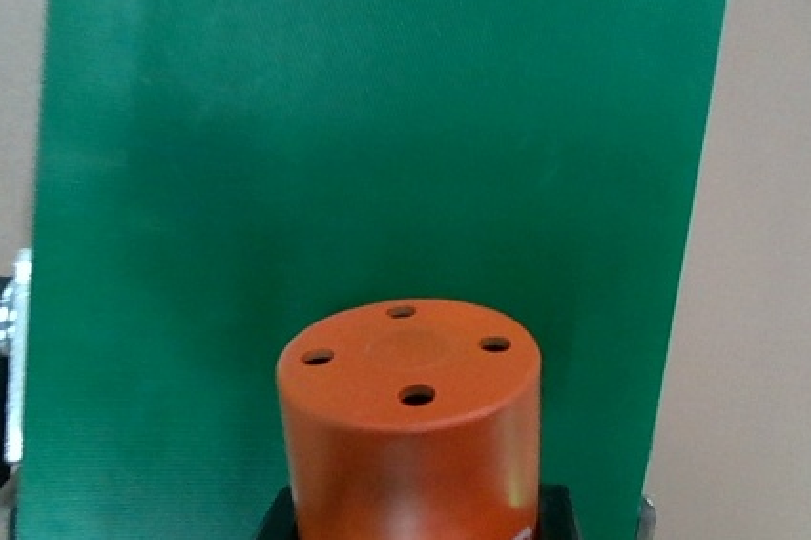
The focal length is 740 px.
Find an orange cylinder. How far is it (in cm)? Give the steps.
Position in the image: (409, 399)
Endpoints: (294, 498), (537, 498)
Span in the image = 537 - 294 = 243 px
True span ≈ 4.2 cm
Depth = focal length × true span / span in the image = 740 × 4.2 / 243 = 12.8 cm
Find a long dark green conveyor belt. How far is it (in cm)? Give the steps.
Position in the image: (382, 39)
Endpoints: (39, 177), (687, 212)
Span in the image = √((687 - 39)² + (212 - 177)²) = 649 px
True span ≈ 14.6 cm
Depth = focal length × true span / span in the image = 740 × 14.6 / 649 = 16.6 cm
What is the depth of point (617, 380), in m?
0.186
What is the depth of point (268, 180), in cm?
16.3
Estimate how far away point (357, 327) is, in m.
0.143
